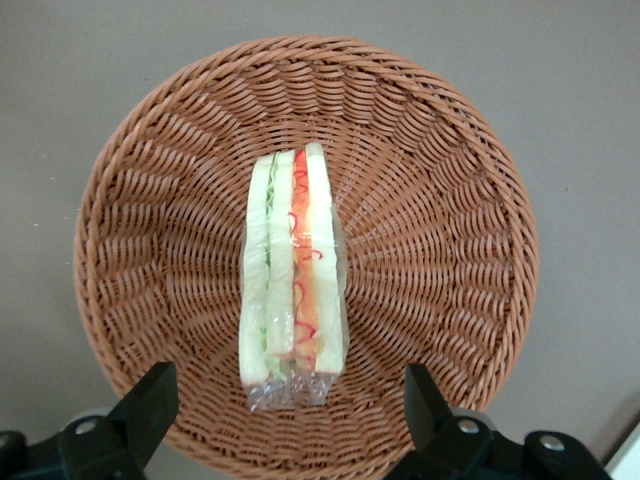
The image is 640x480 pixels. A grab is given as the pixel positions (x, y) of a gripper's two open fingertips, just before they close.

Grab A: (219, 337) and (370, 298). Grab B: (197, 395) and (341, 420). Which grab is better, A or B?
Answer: A

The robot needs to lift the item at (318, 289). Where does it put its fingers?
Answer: [[207, 297], [372, 264]]

